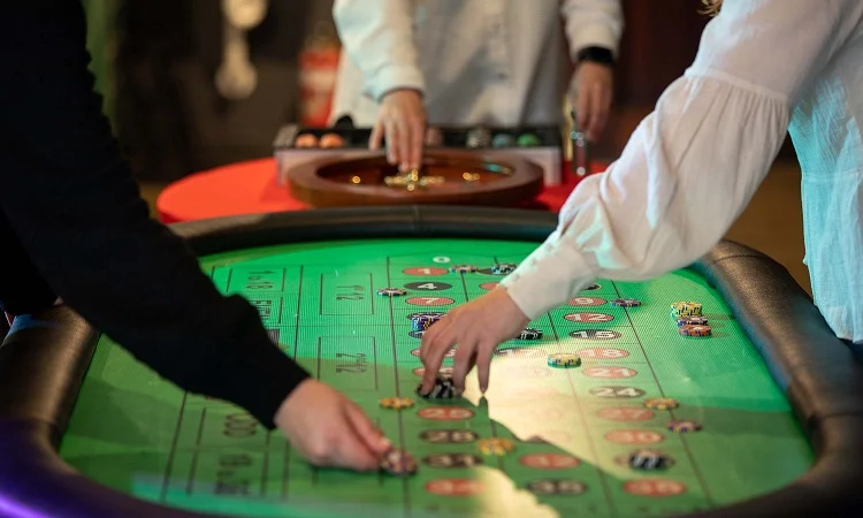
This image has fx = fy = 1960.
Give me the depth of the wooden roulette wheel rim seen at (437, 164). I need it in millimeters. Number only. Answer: 3897
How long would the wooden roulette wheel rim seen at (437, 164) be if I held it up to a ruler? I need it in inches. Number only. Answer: 18.5
